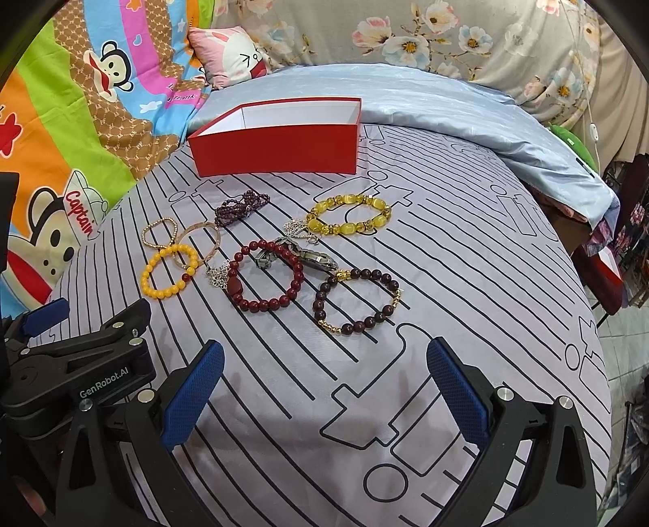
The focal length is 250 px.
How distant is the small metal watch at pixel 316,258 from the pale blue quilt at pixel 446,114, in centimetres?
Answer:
~49 cm
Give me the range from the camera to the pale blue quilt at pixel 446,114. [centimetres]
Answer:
~42 cm
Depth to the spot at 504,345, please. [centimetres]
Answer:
~15 cm
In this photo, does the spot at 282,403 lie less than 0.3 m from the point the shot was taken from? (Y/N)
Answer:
Y
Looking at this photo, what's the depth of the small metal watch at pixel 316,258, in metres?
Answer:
~0.19 m
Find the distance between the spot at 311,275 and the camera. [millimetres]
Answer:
~199 mm
